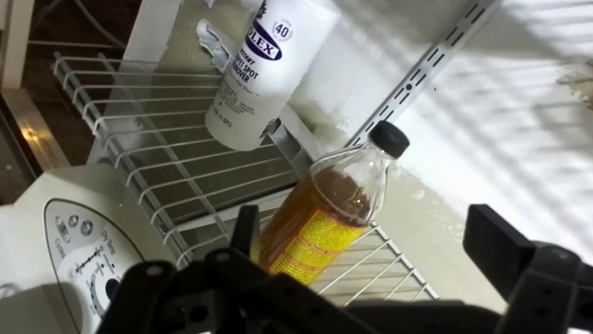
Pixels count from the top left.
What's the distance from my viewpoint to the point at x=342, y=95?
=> 57.7 centimetres.
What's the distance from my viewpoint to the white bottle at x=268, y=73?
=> 41.3 centimetres.
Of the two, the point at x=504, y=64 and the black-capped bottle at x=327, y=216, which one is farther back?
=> The point at x=504, y=64.
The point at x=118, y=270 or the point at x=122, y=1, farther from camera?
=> The point at x=122, y=1.
